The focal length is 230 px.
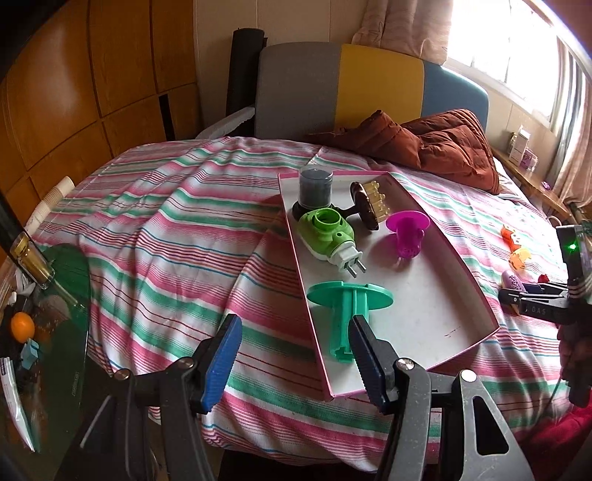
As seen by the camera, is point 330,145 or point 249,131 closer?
point 330,145

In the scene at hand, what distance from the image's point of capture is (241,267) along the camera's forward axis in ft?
0.805

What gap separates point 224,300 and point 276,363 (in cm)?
8.2

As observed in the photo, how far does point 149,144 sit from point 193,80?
796mm

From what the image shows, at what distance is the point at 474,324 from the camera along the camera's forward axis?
0.604 ft

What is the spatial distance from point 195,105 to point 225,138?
3.081 feet

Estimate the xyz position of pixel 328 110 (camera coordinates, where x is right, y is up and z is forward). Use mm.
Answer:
(149, 648, 832)

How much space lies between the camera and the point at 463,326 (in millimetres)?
185

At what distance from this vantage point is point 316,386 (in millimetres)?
161

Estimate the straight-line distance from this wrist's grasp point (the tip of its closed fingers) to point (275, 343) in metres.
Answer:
0.069

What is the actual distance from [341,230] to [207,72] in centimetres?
145.8

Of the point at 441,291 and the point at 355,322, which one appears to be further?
the point at 441,291

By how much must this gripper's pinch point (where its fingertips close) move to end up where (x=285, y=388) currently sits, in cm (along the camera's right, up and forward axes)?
(-0.7, -6.8, 2.9)

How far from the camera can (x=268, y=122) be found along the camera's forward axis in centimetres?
92.8

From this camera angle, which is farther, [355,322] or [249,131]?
[249,131]

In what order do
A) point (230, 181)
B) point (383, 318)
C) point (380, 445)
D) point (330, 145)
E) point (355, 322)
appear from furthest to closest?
point (330, 145), point (230, 181), point (383, 318), point (380, 445), point (355, 322)

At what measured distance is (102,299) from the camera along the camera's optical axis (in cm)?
19.3

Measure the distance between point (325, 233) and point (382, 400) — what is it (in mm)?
178

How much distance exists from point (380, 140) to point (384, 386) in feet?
1.543

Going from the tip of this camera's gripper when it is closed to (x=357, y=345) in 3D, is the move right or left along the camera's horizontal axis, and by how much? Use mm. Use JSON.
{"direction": "right", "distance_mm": 30}

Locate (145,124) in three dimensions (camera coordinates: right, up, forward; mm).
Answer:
(-714, 646, 778)

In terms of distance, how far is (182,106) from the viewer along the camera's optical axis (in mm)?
967

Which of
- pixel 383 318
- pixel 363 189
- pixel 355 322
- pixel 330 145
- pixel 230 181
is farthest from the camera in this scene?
pixel 330 145

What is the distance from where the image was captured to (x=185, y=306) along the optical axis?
20.4 centimetres

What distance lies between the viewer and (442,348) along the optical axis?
173 millimetres

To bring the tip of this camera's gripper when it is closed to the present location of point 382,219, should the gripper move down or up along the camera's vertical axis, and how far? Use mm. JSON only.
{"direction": "up", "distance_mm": 81}

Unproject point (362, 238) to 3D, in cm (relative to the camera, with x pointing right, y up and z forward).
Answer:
(8.4, 2.5, 27.1)
